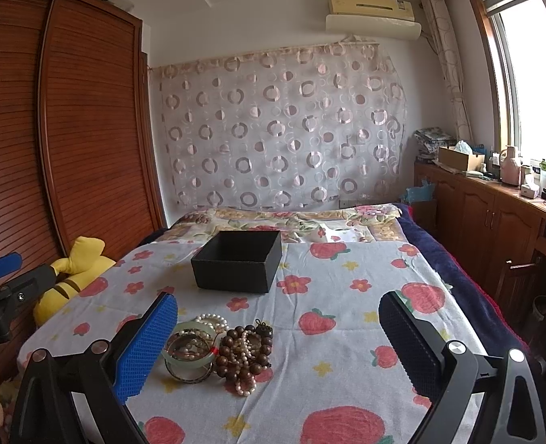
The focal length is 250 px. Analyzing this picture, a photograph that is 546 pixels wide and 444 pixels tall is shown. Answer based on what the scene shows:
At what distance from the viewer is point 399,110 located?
6.143 feet

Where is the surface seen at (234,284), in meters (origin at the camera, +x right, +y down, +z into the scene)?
(-0.062, 0.099, 0.386)

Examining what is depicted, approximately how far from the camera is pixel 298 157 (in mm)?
2154

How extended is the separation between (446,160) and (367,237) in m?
1.074

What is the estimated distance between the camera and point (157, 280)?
44.1 centimetres

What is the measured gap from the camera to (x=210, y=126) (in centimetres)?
212.5

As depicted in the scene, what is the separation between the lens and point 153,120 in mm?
2135

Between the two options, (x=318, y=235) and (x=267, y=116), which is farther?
(x=267, y=116)

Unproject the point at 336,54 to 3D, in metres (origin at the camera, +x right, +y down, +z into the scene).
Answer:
(0.548, -1.481, 1.785)

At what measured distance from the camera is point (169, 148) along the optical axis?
2.226 m

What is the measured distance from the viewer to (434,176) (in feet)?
5.500

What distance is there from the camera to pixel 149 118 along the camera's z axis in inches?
82.30

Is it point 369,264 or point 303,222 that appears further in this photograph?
point 303,222

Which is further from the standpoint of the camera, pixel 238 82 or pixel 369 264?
pixel 238 82

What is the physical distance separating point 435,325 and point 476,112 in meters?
2.101

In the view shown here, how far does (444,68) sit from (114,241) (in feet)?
8.869

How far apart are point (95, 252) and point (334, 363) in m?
0.803

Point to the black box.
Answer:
[239, 262]

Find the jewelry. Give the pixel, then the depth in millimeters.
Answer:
[215,351], 244 millimeters
